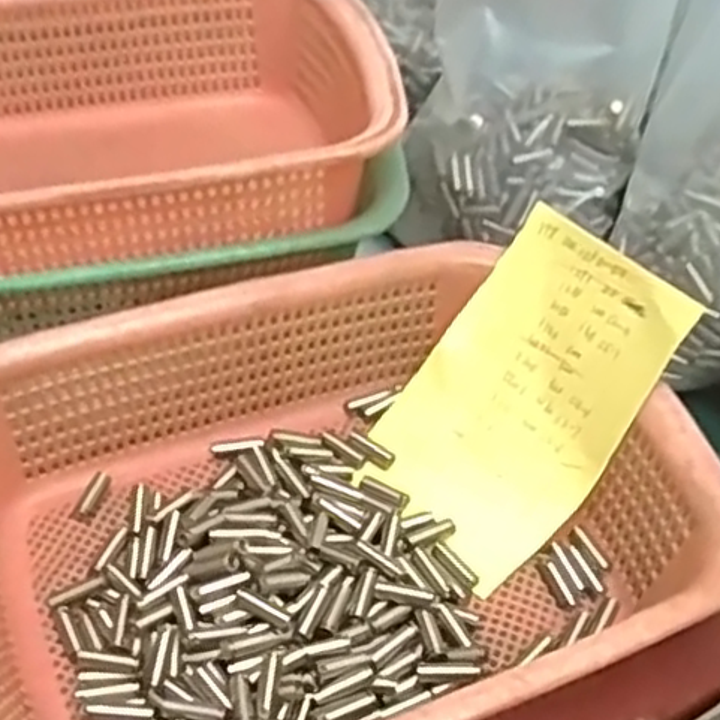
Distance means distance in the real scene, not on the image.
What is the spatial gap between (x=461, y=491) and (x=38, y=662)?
0.653 feet

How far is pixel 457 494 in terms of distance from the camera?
43.1cm

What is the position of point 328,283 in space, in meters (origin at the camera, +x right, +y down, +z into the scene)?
(-0.015, -0.031, 0.438)

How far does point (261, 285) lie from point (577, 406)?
0.148m

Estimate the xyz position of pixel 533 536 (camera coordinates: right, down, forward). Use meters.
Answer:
(0.076, 0.079, 0.409)

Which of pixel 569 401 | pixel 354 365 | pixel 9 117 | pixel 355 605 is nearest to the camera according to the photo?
pixel 355 605

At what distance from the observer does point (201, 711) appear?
0.328 metres

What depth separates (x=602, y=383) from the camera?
0.411m

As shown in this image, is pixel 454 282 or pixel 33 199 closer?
pixel 33 199

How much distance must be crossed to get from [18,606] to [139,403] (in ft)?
0.347

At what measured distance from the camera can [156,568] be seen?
0.389m

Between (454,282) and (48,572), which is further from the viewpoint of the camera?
(454,282)

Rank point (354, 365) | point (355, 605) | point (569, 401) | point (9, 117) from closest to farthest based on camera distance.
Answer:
point (355, 605) < point (569, 401) < point (354, 365) < point (9, 117)

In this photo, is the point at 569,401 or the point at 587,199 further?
the point at 587,199

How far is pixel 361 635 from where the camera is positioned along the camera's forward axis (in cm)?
36.6

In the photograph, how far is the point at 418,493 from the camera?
0.437 meters

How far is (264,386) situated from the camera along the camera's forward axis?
45.5 cm

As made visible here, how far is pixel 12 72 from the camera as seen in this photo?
57.0 cm

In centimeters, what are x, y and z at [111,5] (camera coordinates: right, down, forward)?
(-14.0, -19.2, 56.8)

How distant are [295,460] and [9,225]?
6.29 inches

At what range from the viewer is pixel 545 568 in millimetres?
403

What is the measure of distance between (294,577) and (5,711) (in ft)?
0.408

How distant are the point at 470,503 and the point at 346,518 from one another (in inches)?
2.30
